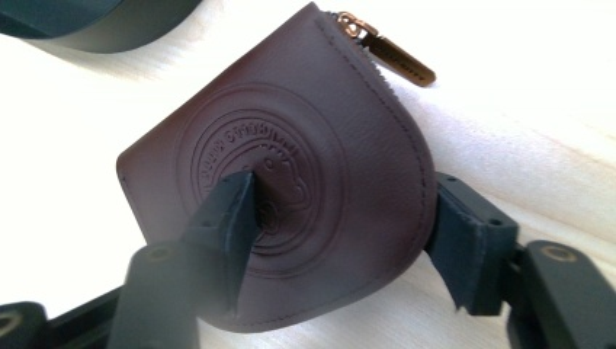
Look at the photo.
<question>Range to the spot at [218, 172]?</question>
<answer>0.106m</answer>
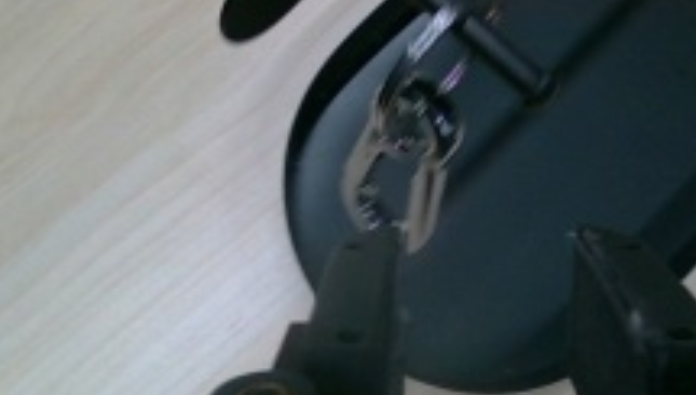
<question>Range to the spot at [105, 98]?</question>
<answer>0.292m</answer>
